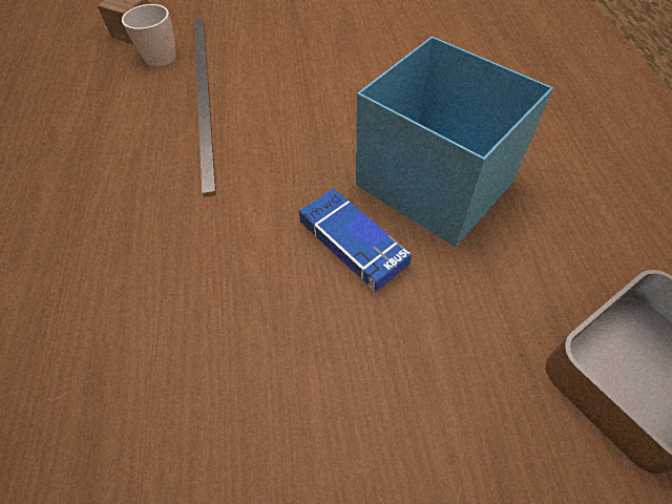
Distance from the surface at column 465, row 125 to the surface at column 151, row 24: 38cm
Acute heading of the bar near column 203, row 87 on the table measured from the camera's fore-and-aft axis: 9 degrees
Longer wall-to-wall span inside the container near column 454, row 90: 10cm
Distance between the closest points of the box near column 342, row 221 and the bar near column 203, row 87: 8cm
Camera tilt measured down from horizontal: 56 degrees
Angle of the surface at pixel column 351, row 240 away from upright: 90 degrees
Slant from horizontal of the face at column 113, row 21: 90 degrees
